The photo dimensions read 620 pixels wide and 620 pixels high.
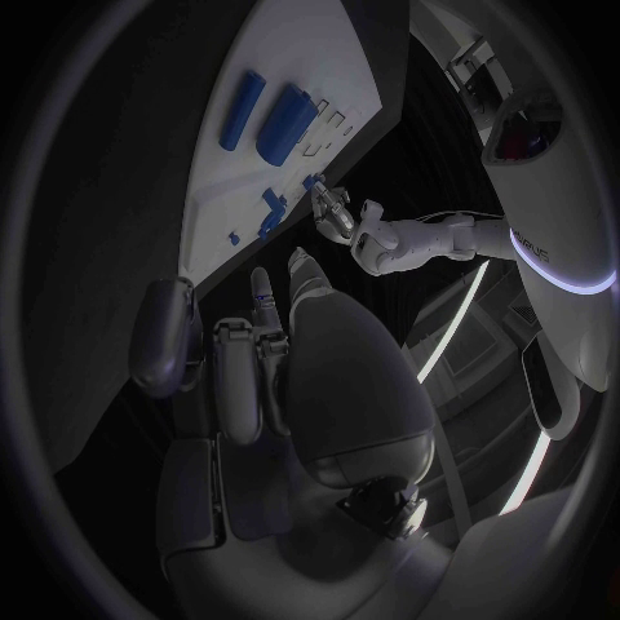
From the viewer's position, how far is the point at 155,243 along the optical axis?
0.122m

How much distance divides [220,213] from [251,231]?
18.0 centimetres

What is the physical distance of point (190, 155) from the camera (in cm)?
9.1

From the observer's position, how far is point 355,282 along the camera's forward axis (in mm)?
1151

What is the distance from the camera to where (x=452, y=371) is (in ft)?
6.437

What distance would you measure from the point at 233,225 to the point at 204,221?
3.08 inches

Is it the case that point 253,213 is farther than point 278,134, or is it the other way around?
point 253,213

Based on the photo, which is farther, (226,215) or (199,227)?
(226,215)

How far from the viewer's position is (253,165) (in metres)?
0.164

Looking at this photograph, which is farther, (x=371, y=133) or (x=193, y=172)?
(x=371, y=133)

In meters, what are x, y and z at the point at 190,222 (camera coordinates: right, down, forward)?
(-0.110, -0.066, 0.137)

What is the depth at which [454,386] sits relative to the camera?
74.61 inches

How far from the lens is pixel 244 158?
14.0 cm

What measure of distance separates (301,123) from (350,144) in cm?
35.8

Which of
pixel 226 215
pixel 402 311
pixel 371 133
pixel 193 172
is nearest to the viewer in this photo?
pixel 193 172

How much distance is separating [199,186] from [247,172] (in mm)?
64

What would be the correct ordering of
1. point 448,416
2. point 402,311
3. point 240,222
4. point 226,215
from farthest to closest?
1. point 448,416
2. point 402,311
3. point 240,222
4. point 226,215

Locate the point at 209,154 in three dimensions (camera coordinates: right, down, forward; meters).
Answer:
(-0.073, -0.094, 0.100)

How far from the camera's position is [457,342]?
2009 millimetres

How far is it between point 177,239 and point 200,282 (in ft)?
0.561

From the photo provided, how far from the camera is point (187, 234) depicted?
14.8 centimetres

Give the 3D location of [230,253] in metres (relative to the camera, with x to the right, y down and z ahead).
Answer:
(-0.157, -0.093, 0.338)

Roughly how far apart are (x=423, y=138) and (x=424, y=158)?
0.129 m
